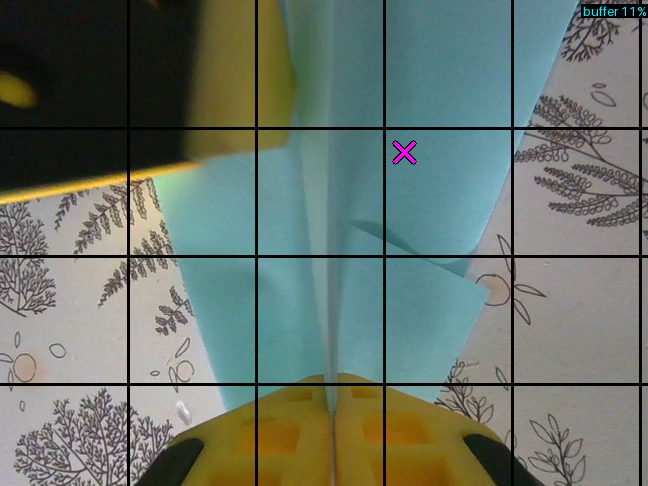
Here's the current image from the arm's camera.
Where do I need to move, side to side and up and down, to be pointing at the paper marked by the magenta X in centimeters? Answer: right: 1.9, up: 5.0
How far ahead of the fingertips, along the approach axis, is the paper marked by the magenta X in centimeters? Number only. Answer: 3.3
